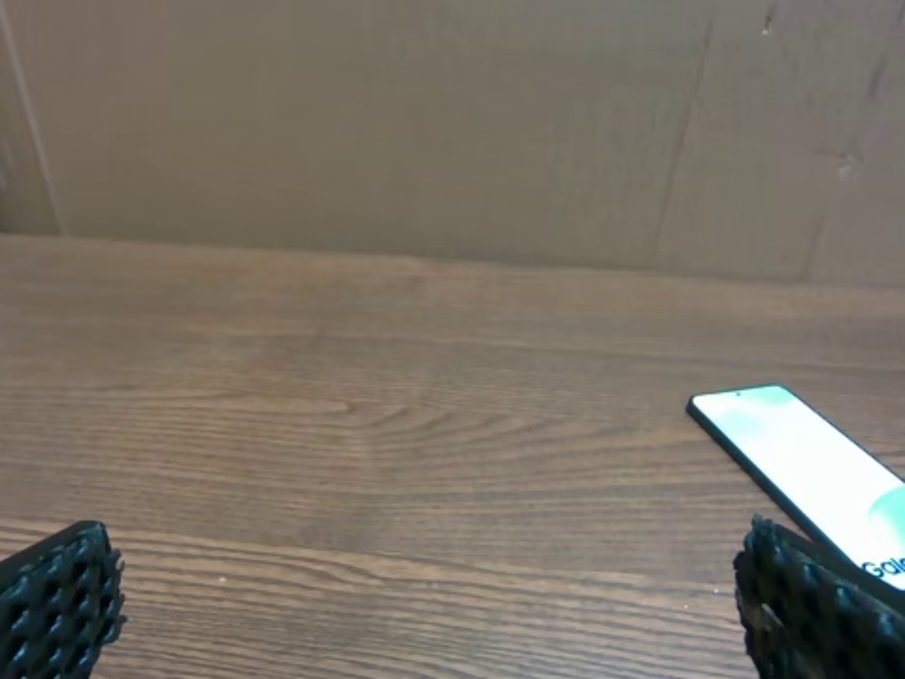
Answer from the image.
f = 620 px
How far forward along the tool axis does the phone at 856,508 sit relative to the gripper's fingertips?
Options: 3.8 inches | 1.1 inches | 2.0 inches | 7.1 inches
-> 7.1 inches
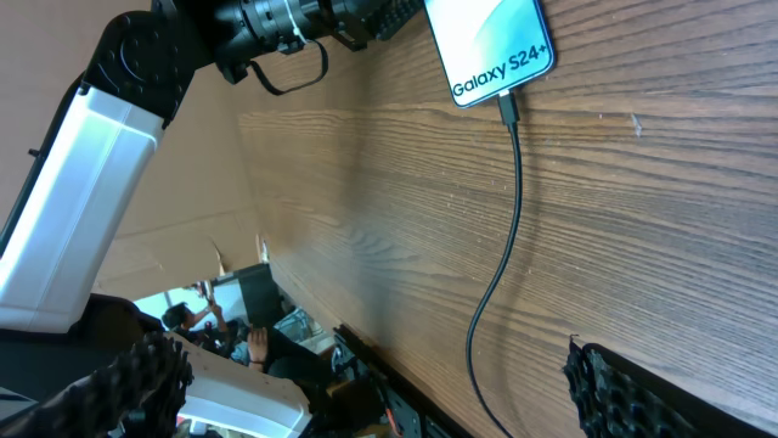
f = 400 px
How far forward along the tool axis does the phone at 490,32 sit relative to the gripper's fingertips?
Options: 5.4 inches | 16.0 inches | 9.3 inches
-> 9.3 inches
